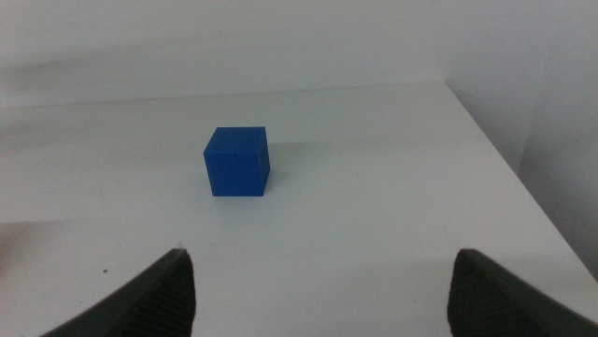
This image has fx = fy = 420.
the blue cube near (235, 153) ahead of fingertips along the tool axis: 26.3 cm.
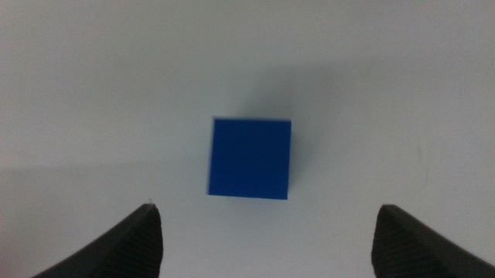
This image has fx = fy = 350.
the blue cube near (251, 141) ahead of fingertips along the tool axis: 10.3 cm.
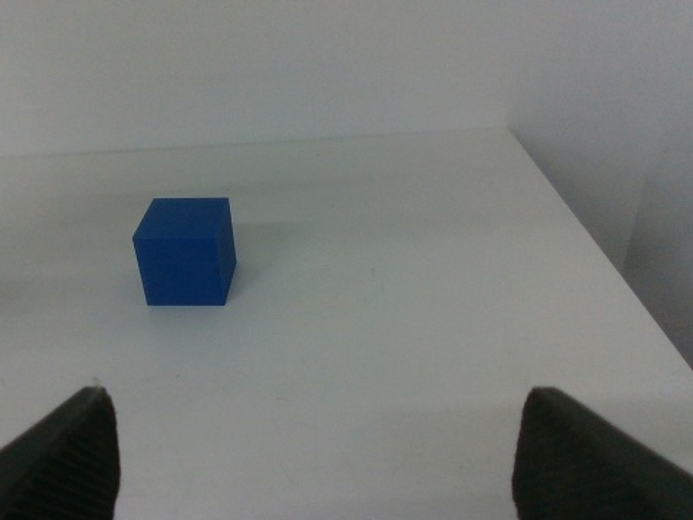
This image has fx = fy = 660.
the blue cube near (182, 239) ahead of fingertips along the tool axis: 26.3 cm.
